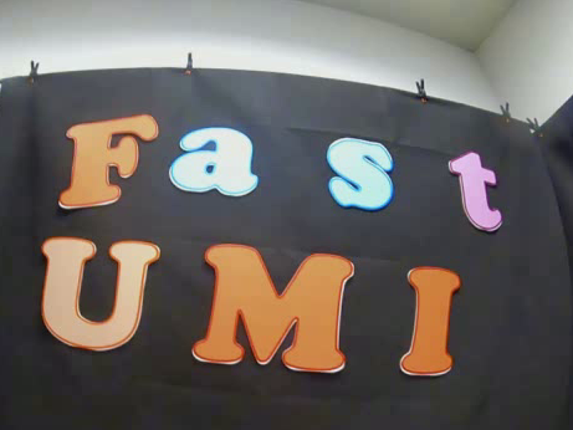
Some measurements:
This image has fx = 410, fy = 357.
[request] Which sits closer to the camera, point (4, 283) or point (195, 154), in this frame?
[reply] Between point (4, 283) and point (195, 154), the one closer to the camera is point (4, 283).
[request] Which sits closer to the camera, point (6, 14) or point (450, 132), in this frame?
[reply] Between point (6, 14) and point (450, 132), the one closer to the camera is point (450, 132).
[request] Which sits closer to the camera, point (3, 428) or point (347, 183), in this frame?
[reply] Between point (3, 428) and point (347, 183), the one closer to the camera is point (3, 428).
[request] How long would a straight line from point (347, 183) to point (6, 14) be, in millimetres?
[reply] Measured point to point, point (347, 183) and point (6, 14) are 2147 millimeters apart.
[request] How far does point (123, 83) lie from the point of view of this shot, in millimetres?
[reply] The camera is separated from point (123, 83) by 1152 millimeters.
